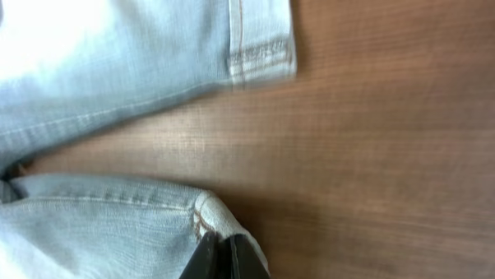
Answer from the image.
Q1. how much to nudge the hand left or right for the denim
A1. 6.2 cm to the left

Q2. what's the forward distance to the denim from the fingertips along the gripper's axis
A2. Roughly 5.7 cm

